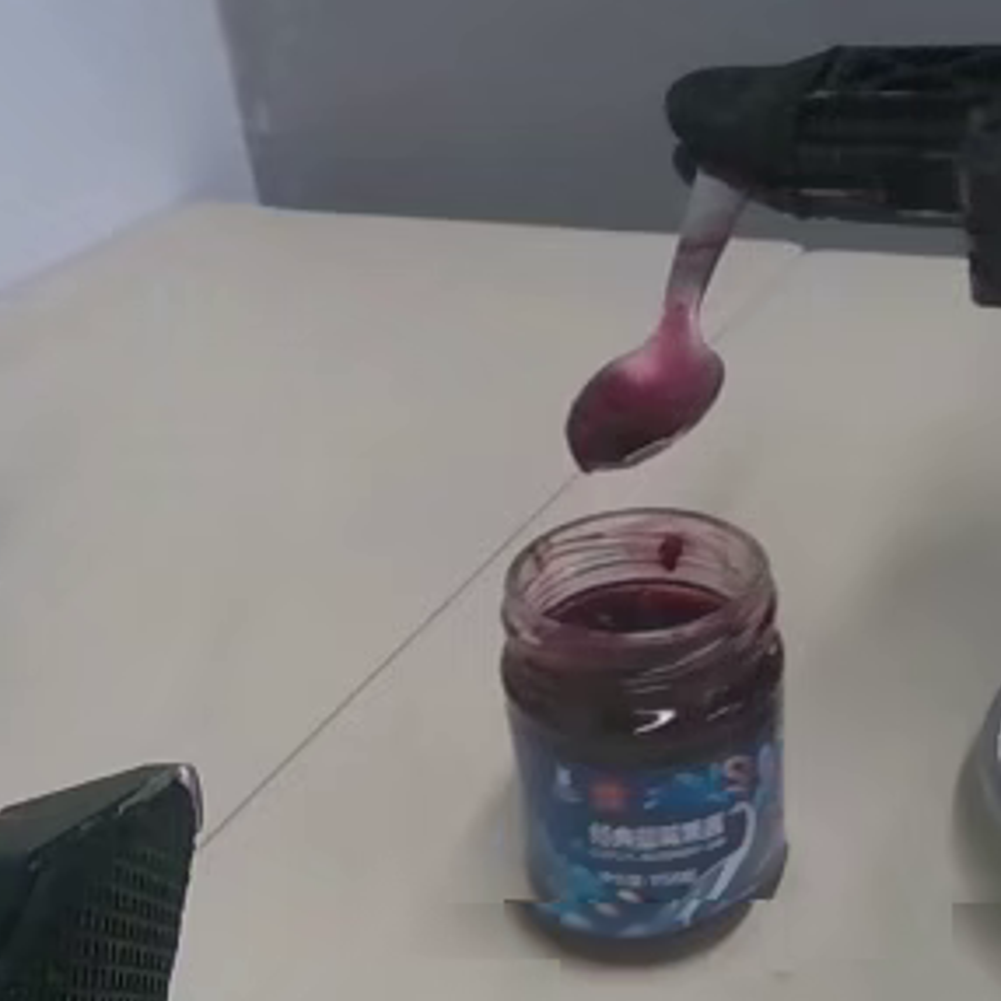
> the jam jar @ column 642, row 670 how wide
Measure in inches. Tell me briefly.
Roughly 2.0 in.
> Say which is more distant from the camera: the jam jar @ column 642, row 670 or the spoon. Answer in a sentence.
That would be the spoon.
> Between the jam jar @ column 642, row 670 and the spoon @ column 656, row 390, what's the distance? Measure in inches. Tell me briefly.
Close to 3.2 in.
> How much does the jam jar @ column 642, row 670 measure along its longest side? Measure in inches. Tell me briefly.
Around 3.5 in, longest side.
